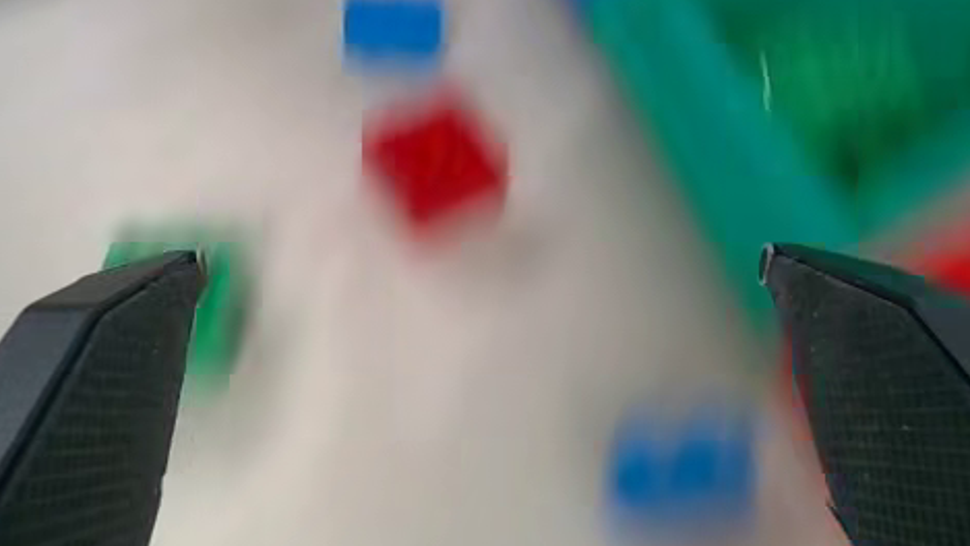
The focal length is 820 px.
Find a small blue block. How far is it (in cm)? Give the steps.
Pixel: (389, 17)
Endpoints: (344, 24), (441, 24)
Size in the image = 441 - 344 = 97 px
Actual size ≈ 3.6 cm
Distance = focal length · actual size / size in the image = 820 · 3.6 / 97 = 30.4 cm
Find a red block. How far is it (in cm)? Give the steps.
Pixel: (431, 152)
Endpoints: (379, 181), (495, 142)
Size in the image = √((495 - 379)² + (181 - 142)²) = 122 px
Actual size ≈ 3.6 cm
Distance = focal length · actual size / size in the image = 820 · 3.6 / 122 = 24.2 cm
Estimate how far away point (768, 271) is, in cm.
10.7
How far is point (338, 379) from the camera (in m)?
0.21
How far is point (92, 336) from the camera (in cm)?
7.2
